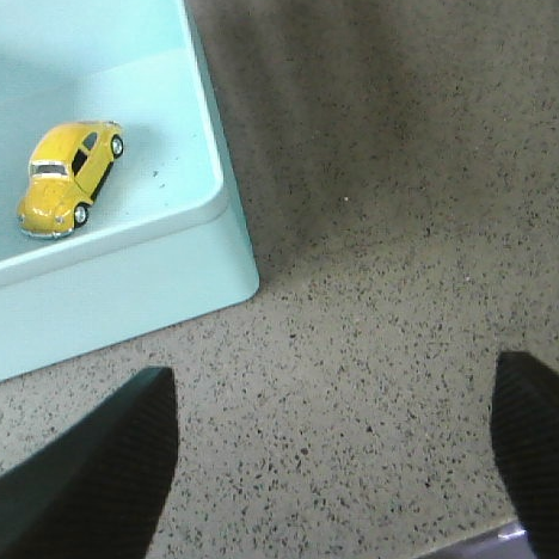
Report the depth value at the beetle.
41.5 centimetres.

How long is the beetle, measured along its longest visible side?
9.4 centimetres.

